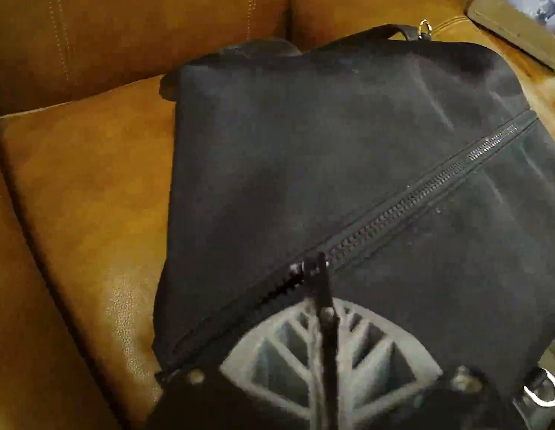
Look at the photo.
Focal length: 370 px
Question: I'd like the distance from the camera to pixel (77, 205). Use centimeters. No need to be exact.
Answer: ~39 centimeters.

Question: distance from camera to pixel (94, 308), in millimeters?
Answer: ~349 millimeters.

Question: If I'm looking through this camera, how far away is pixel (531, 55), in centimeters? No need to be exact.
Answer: ~72 centimeters.

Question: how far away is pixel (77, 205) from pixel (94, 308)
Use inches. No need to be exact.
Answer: ~4 inches.

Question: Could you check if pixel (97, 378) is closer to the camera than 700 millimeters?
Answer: Yes.

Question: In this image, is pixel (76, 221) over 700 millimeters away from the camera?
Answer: No.

